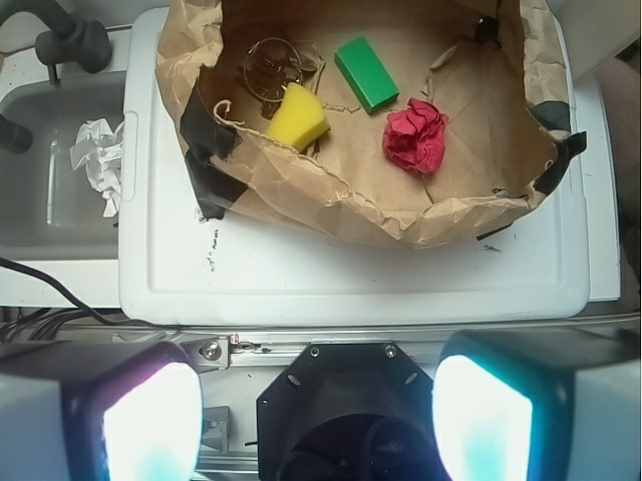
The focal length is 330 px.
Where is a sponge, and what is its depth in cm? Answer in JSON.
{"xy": [297, 118], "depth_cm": 25.6}
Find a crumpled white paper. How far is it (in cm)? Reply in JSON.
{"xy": [98, 150], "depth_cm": 31.4}
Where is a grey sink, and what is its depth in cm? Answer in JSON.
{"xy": [39, 171], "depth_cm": 31.6}
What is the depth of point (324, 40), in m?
0.294
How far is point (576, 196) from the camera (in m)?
0.284
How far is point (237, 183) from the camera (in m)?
0.208
